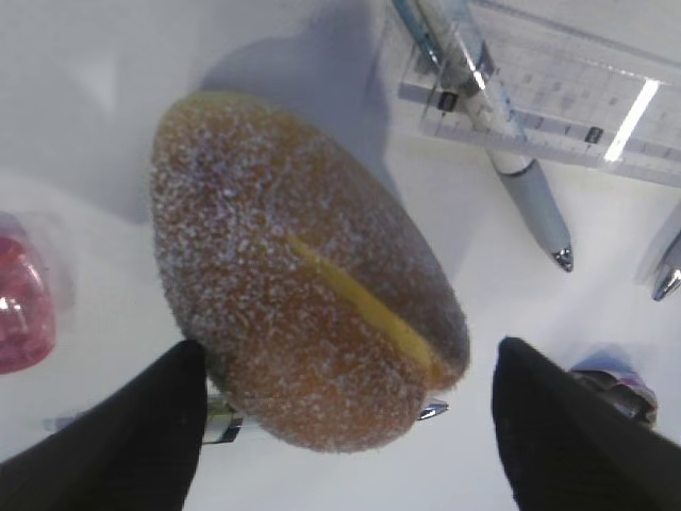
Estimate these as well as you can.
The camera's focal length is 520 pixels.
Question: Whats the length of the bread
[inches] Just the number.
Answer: 3.6

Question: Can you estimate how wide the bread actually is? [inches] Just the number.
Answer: 2.1

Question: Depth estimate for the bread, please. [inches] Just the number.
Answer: 4.1

